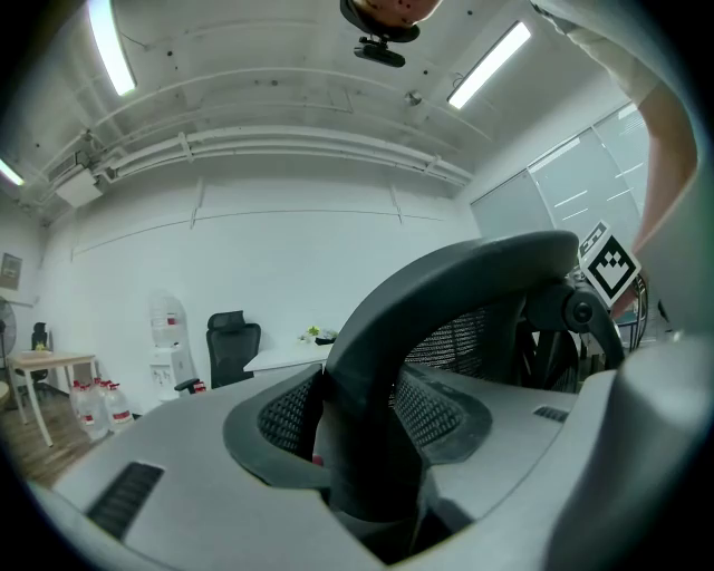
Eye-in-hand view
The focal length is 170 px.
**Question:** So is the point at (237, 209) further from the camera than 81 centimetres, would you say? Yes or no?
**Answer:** yes

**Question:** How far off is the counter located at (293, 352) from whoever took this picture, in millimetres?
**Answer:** roughly 1223 millimetres

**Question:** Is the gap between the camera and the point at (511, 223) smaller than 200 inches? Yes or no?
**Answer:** yes

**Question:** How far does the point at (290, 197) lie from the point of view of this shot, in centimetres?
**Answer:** roughly 184.1 centimetres

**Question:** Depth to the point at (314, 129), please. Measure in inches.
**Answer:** roughly 55.0 inches

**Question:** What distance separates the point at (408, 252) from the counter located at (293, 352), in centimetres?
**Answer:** roughly 181.8 centimetres

